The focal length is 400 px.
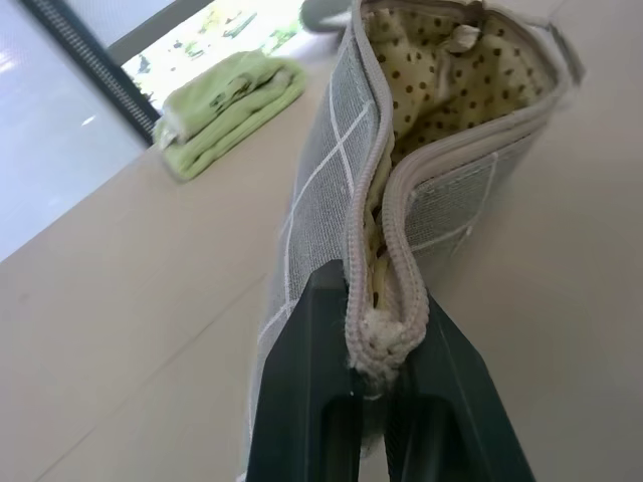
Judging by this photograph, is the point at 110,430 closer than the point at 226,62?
Yes

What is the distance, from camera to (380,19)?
14.7cm

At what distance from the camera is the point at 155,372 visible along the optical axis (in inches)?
9.99

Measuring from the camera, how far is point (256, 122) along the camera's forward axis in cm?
43.3

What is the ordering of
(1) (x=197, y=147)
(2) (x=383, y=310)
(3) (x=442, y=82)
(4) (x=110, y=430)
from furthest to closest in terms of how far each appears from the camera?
(1) (x=197, y=147) > (4) (x=110, y=430) > (3) (x=442, y=82) > (2) (x=383, y=310)

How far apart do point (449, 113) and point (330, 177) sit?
86 mm

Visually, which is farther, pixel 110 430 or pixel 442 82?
pixel 110 430

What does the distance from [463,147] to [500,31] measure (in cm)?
8.2

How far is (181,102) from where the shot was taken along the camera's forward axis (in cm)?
44.3

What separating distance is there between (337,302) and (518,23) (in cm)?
13.7

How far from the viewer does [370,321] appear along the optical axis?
0.205 ft

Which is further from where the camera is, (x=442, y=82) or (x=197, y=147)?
(x=197, y=147)

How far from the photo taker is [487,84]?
15.9 centimetres

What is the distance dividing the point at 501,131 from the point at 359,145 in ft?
0.126

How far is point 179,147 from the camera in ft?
1.380

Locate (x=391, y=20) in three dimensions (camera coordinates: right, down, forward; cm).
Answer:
(2.7, -8.5, 14.8)

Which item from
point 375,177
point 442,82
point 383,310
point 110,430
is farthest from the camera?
point 110,430

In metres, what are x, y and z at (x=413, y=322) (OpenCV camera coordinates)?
(0.015, 0.013, 0.063)

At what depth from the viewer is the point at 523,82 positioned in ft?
0.481

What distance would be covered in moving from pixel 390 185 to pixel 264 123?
15.33 inches

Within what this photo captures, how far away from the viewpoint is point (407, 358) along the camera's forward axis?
0.198 feet

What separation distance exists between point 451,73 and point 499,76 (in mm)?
19

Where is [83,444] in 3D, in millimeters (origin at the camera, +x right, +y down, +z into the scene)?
(-143, 122, 240)
